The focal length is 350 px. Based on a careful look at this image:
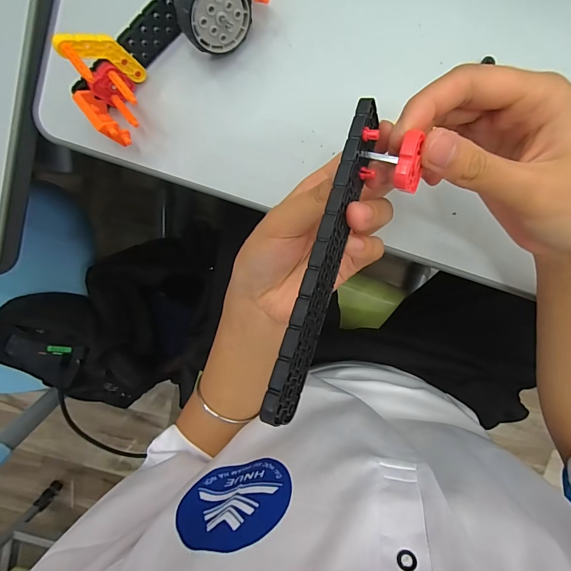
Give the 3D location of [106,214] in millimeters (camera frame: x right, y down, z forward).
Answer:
(-482, -198, 1025)

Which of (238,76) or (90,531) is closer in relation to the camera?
(90,531)

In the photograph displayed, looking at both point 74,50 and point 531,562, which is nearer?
point 531,562

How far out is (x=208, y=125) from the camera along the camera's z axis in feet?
0.922

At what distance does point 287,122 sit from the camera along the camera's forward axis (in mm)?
268

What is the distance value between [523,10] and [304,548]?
0.383 m

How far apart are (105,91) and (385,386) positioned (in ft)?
1.196

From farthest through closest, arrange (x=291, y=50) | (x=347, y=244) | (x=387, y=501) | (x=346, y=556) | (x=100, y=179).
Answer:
(x=100, y=179) > (x=291, y=50) > (x=387, y=501) > (x=346, y=556) > (x=347, y=244)

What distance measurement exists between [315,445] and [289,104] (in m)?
0.257

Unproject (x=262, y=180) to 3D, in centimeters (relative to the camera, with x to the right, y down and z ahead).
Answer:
(-1.6, -8.3, 27.9)

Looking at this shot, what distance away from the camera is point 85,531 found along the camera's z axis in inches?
9.61

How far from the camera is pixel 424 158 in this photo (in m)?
0.153

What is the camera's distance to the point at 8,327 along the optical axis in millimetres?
602

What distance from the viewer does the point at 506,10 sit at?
0.237 meters

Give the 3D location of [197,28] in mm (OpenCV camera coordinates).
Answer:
(-56, -171, 237)

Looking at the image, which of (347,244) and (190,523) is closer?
(347,244)

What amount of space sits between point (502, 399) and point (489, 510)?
26.3 cm

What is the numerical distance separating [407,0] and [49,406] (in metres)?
0.680

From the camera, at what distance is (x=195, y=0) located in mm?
222

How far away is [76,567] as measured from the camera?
8.32 inches

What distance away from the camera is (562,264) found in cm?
19.3

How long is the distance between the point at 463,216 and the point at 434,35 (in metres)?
0.134

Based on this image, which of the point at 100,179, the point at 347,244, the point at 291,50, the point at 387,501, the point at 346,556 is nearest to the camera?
the point at 347,244
